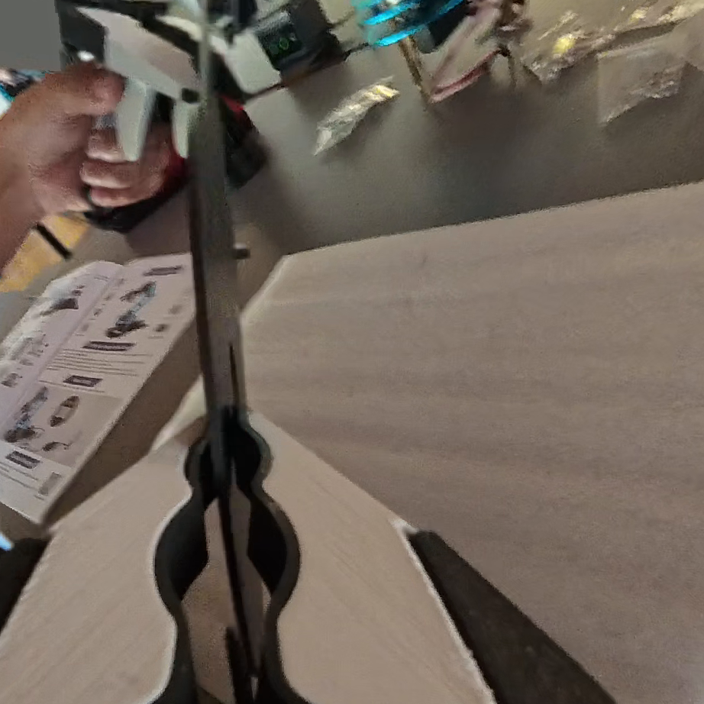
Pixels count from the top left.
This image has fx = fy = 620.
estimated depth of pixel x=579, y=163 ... 37.1 centimetres
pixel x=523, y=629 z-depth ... 7.9 centimetres
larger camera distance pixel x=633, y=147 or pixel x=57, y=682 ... pixel x=633, y=147
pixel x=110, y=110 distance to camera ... 35.7 centimetres
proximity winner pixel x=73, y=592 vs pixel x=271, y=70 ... pixel x=73, y=592
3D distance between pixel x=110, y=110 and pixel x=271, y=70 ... 56.4 centimetres
